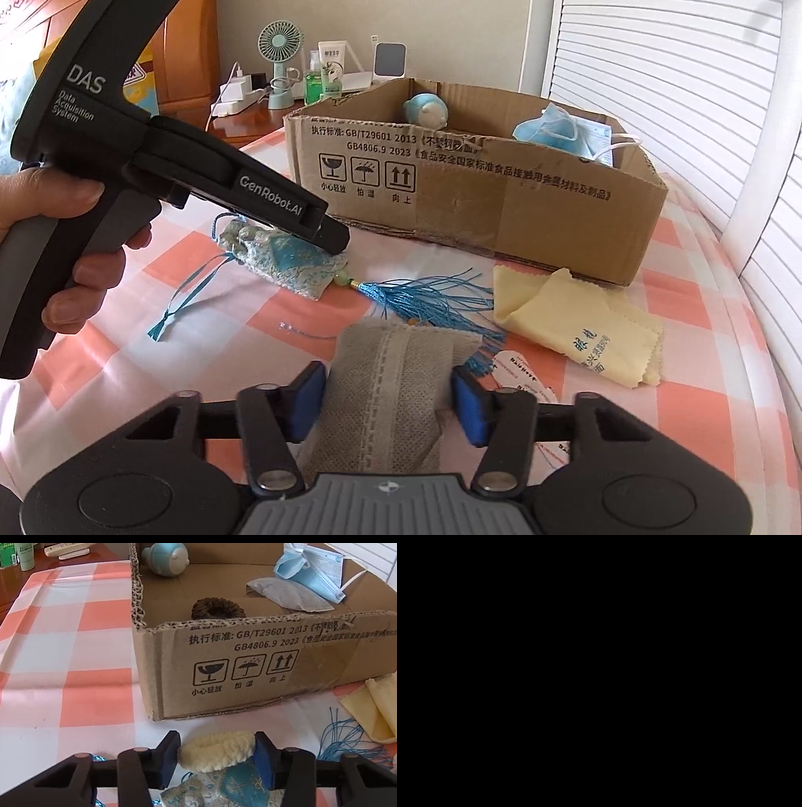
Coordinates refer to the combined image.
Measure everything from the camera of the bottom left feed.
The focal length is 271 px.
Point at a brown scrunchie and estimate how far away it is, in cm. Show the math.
Pixel: (217, 608)
Edges: (191, 609), (241, 608)
Size in the image = √((241 - 191)² + (609 - 608)²) = 50 px
Actual size ≈ 4.5 cm
Depth = focal length × actual size / size in the image = 271 × 4.5 / 50 = 24.4 cm
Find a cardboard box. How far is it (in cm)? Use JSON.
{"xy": [293, 655], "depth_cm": 16.9}
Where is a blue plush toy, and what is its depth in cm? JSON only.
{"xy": [166, 557], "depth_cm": 27.6}
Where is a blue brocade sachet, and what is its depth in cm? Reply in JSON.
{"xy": [231, 789], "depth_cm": 13.1}
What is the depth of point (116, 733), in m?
0.169
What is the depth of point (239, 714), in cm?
19.4
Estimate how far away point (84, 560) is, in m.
0.493
